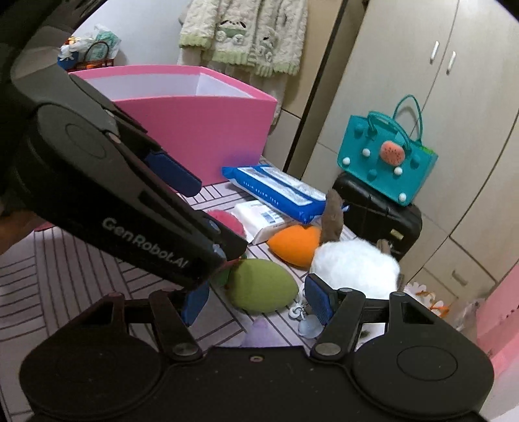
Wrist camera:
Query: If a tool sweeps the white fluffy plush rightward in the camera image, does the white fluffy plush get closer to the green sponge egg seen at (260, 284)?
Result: no
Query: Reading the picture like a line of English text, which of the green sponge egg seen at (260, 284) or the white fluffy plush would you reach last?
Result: the white fluffy plush
